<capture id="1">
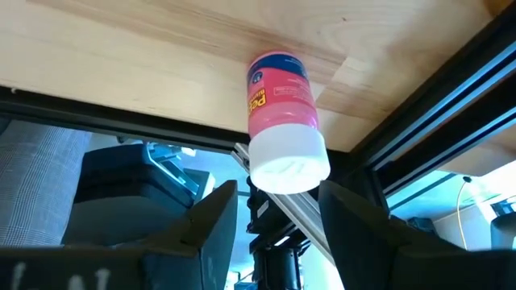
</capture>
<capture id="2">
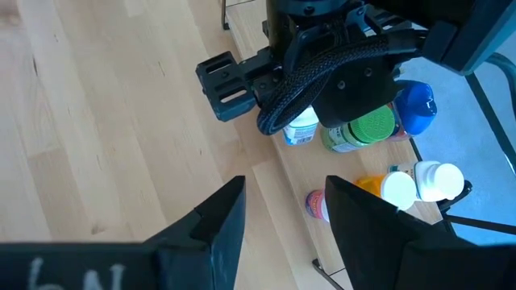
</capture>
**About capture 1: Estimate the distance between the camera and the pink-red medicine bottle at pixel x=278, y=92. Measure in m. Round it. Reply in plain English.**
It's 0.14 meters away.

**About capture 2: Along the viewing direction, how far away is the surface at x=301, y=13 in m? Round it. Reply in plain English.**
It's about 0.16 meters away.

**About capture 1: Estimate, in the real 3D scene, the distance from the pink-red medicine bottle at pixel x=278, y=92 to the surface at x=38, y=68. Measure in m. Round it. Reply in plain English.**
Roughly 0.15 meters in a straight line.

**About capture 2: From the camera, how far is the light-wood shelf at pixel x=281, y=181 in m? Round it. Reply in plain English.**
I'd say 0.40 meters.

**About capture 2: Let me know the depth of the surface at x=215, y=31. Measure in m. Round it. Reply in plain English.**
Looks like 0.42 meters.

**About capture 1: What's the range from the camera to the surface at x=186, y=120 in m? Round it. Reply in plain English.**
Its depth is about 0.21 meters.

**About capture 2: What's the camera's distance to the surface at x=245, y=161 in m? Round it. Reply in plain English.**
About 0.40 meters.

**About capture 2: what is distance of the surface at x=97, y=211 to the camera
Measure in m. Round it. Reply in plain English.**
Roughly 0.35 meters.

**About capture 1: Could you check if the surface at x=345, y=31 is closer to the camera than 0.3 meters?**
yep

